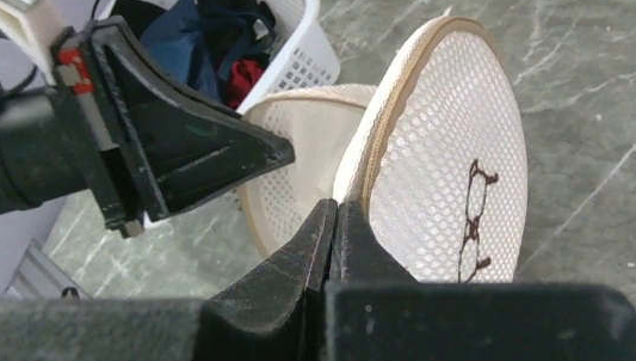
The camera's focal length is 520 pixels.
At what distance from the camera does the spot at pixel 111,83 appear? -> approx. 248 millimetres
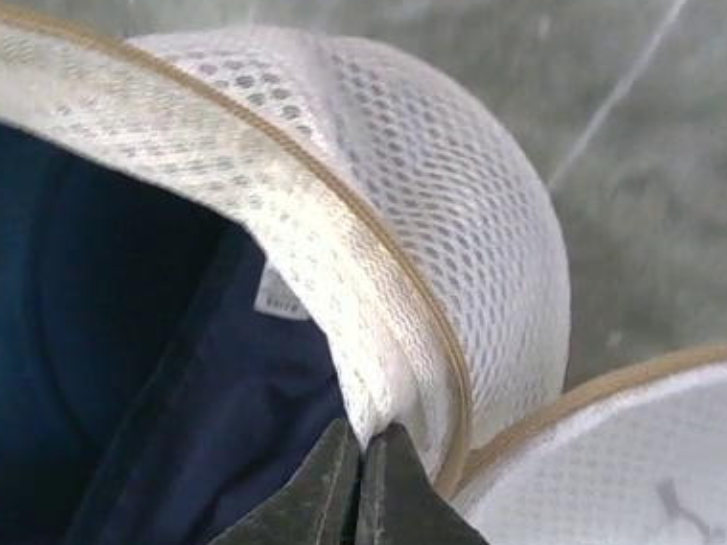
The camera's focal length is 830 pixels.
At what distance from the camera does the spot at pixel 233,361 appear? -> approx. 271 millimetres
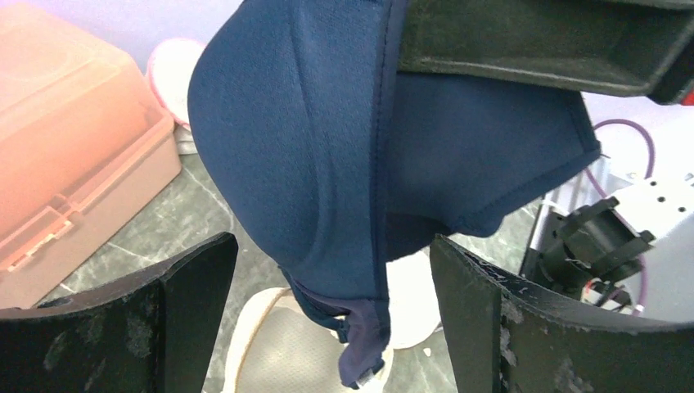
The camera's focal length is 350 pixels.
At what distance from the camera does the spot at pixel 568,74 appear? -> approx. 100 millimetres
